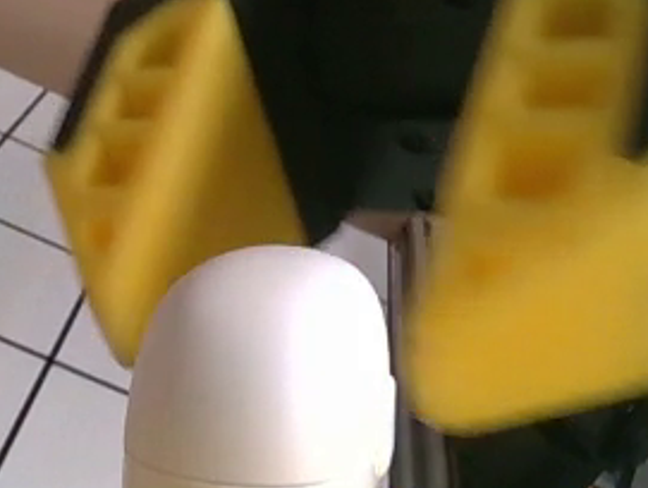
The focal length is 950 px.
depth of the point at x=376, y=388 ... 0.079 meters.
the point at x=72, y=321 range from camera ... 0.523 meters.
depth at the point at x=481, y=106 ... 0.126 meters.
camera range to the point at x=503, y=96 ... 0.126 meters.
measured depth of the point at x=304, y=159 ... 0.188 meters.
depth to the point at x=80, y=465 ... 0.443 meters.
